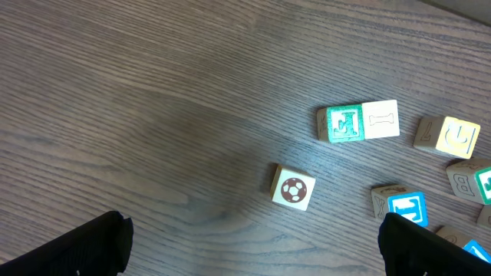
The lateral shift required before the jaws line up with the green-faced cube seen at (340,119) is 80 mm to the right.
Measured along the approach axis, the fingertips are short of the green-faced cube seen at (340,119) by 124 mm.
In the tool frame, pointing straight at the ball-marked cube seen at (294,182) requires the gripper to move down.
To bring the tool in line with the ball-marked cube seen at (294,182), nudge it right.
